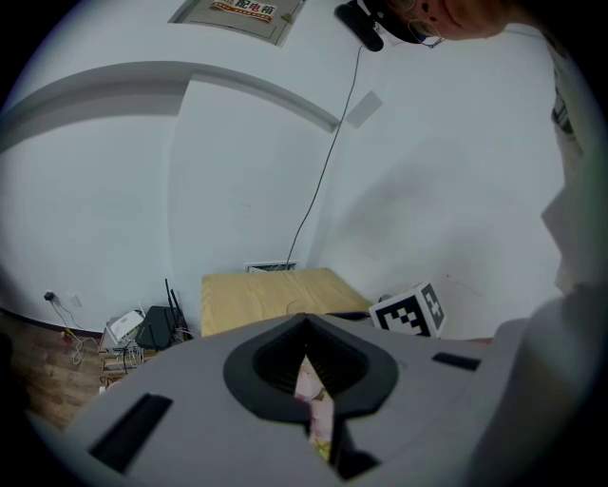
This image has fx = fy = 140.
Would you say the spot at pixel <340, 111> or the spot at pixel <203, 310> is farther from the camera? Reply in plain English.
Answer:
The spot at pixel <340, 111> is farther.
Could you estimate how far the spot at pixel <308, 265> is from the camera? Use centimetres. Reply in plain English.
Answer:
That's 87 cm.
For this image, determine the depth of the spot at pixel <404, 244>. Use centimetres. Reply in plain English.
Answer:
Approximately 49 cm.
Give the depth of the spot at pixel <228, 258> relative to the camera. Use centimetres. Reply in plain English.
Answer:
63 cm, roughly.
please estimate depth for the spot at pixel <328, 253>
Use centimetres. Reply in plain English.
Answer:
About 83 cm.
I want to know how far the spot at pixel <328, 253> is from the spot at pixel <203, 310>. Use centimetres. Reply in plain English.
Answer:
It's about 66 cm.
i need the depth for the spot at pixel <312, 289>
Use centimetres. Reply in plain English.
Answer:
59 cm.
